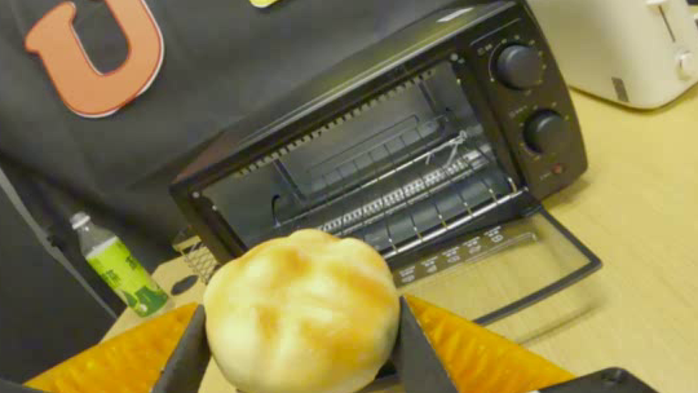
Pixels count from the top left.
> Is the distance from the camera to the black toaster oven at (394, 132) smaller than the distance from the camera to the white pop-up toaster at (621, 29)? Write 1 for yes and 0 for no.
0
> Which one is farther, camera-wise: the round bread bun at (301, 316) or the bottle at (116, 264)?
The bottle
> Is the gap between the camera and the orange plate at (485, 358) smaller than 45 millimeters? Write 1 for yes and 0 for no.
0
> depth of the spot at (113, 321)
830 millimeters
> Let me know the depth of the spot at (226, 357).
118 millimeters
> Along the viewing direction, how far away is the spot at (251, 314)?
121 millimeters
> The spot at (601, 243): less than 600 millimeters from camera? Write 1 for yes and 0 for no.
1
